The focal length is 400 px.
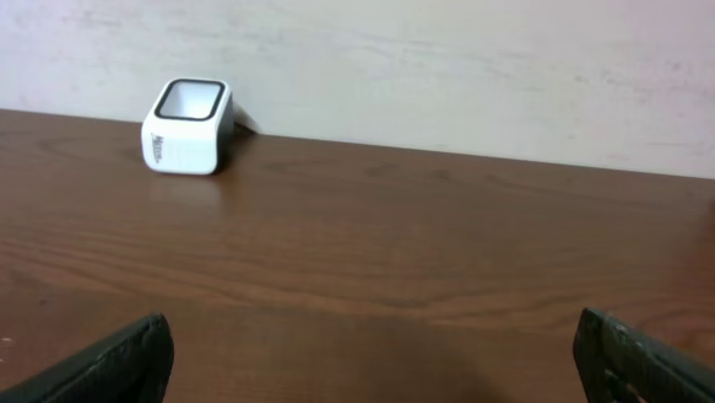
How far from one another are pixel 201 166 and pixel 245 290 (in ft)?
0.67

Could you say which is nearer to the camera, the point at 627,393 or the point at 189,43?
the point at 627,393

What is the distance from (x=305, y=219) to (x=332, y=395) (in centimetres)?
20.3

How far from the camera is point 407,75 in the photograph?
0.55m

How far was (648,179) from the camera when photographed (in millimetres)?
571

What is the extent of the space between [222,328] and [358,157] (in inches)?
12.80

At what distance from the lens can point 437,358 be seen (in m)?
0.29

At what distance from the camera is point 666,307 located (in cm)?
34.7

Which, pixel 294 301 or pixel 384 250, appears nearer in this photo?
pixel 294 301

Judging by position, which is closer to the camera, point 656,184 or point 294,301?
point 294,301

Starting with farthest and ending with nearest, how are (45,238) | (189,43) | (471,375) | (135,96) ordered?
(135,96) → (189,43) → (45,238) → (471,375)

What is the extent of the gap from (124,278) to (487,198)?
0.39m

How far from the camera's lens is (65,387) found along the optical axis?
6.6cm

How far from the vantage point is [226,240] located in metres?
0.39

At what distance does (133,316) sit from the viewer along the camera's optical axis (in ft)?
0.99

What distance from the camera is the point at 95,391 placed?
2.83 inches

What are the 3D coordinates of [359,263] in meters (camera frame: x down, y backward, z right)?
(0.058, -0.371, 0.002)

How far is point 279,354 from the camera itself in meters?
0.28

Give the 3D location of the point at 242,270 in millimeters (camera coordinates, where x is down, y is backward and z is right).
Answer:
(61, -351, -101)

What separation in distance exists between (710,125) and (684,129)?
3.3 centimetres

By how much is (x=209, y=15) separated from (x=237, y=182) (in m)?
0.24

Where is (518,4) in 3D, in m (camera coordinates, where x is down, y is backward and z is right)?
(-0.248, -0.493, 0.202)

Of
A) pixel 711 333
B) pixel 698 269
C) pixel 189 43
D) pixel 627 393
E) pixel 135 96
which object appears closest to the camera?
pixel 627 393
